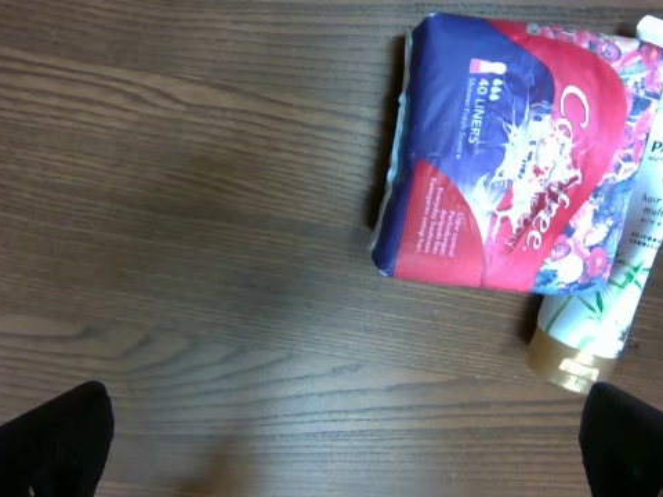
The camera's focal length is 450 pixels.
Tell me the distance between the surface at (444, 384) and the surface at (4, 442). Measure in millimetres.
approximately 283 mm
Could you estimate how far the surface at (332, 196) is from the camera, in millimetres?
approximately 277 mm
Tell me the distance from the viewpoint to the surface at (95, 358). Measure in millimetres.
approximately 300 mm
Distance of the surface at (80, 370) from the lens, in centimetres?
approximately 30.3 cm
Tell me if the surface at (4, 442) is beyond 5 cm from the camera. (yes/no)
yes
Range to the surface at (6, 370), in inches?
approximately 11.9 in
